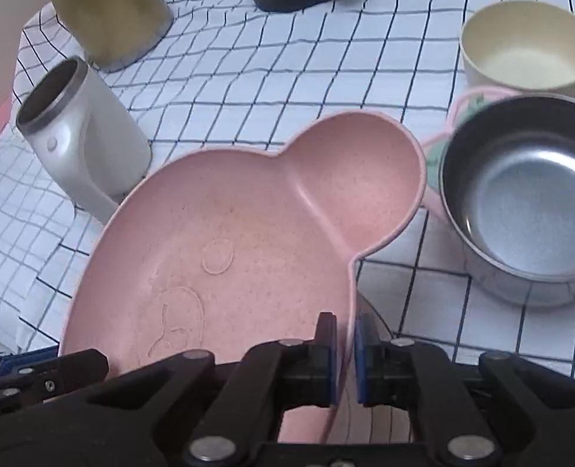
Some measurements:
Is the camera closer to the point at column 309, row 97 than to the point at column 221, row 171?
No
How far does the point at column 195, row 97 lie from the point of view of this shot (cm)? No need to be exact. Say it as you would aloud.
Forty-seven centimetres
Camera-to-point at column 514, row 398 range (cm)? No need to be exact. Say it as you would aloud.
Seven centimetres
